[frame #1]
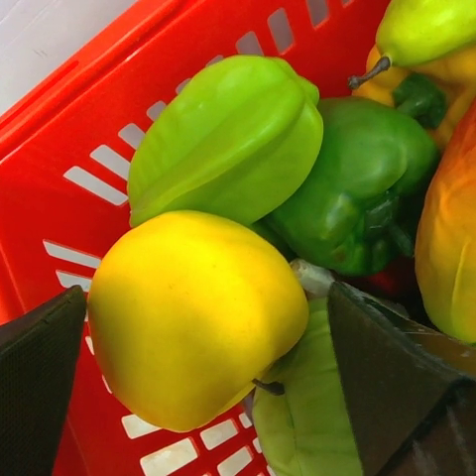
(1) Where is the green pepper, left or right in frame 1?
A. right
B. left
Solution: A
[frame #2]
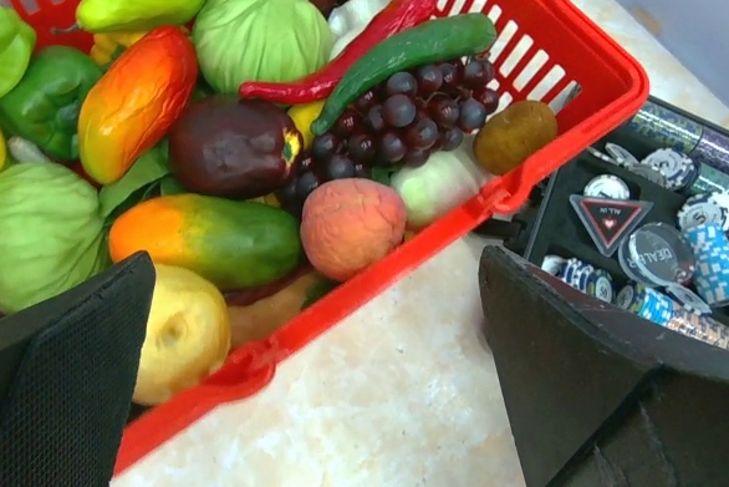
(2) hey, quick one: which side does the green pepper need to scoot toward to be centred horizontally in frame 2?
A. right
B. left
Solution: A
